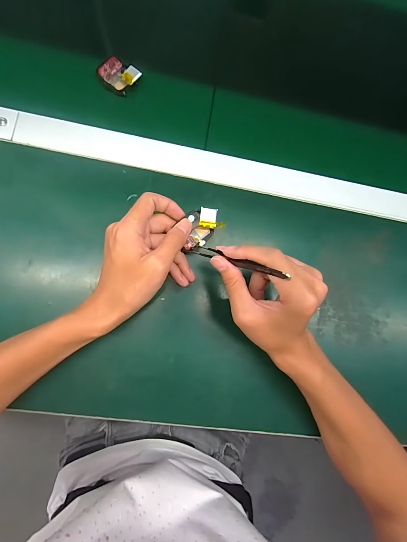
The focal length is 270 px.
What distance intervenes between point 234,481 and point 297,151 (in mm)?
816

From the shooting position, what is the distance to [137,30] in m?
0.734

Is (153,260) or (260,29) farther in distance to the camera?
(260,29)

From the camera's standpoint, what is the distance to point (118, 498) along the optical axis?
11.52 inches

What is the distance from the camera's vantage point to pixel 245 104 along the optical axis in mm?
898

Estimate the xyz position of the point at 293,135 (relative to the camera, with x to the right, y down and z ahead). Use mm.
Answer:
(277, -419, 848)

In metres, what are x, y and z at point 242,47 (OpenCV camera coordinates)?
(0.155, -0.891, 1.091)

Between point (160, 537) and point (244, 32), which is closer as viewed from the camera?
point (160, 537)

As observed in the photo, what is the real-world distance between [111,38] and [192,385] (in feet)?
2.774

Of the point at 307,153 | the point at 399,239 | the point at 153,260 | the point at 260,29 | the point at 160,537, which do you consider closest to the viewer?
the point at 153,260

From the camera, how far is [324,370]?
0.291 meters

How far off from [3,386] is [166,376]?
160mm

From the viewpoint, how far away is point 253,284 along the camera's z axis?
29.0 cm

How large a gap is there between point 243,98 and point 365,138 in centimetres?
40.8

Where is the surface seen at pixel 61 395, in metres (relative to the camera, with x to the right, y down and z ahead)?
(-0.158, 0.139, 0.306)

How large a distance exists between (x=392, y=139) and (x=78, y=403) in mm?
1005

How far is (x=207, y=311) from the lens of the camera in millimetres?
343

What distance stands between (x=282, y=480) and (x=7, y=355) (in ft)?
3.717

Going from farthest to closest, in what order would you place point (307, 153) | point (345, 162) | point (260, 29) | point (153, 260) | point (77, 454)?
point (260, 29) > point (307, 153) > point (345, 162) > point (77, 454) > point (153, 260)

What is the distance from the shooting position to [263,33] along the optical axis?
1052 millimetres

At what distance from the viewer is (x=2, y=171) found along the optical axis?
0.348 meters

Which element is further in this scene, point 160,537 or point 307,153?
point 307,153

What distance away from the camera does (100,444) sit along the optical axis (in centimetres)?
45.8
